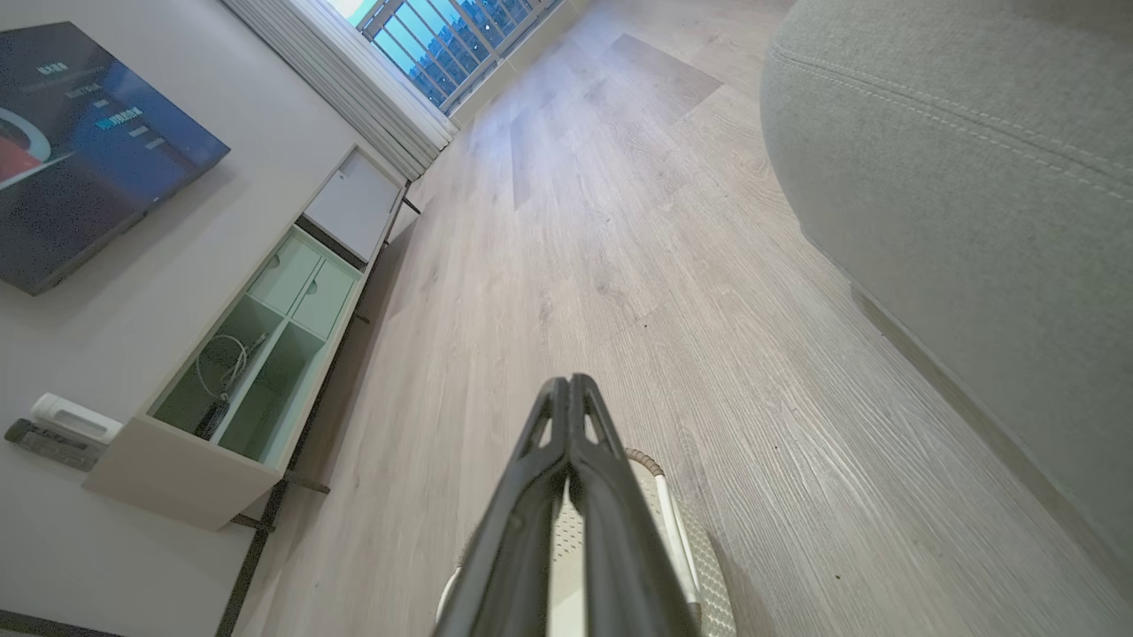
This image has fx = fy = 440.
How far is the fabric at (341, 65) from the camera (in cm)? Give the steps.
Actual size ≈ 51.7 cm
Edges: (317, 91), (365, 41)
Apparent size = √((365 - 317)² + (91 - 41)²) = 69 px
Distance = focal length × actual size / apparent size = 440 × 51.7 / 69 = 329.7 cm
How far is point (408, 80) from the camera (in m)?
3.411
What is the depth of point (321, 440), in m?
1.624
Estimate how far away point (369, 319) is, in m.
2.160
